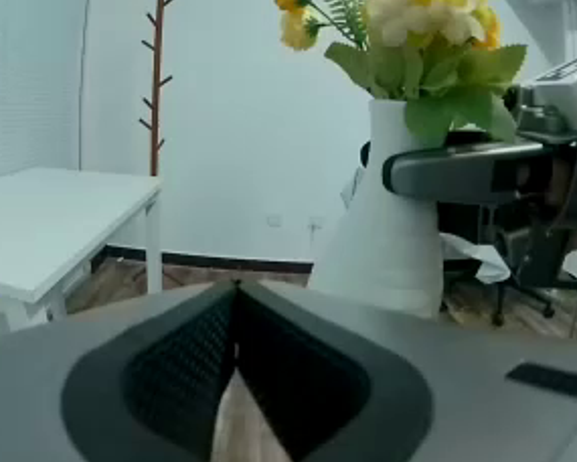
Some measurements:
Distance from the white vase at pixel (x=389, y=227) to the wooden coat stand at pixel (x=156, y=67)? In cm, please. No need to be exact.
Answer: 140 cm
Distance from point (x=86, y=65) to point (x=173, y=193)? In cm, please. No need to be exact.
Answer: 93 cm
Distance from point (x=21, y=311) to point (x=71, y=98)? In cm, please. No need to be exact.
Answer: 134 cm
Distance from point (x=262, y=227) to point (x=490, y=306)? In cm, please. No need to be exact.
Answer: 149 cm
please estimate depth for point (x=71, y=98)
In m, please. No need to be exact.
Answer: 1.22 m
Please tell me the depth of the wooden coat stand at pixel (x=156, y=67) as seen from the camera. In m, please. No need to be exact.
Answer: 1.19 m
